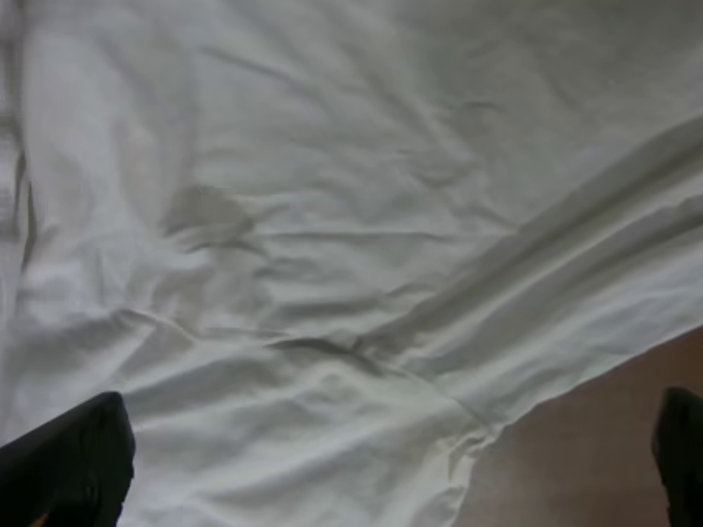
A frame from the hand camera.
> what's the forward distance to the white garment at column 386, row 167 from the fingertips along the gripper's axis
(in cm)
15.4 cm
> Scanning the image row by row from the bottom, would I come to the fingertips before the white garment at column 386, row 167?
yes
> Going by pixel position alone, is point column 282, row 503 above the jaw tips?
no
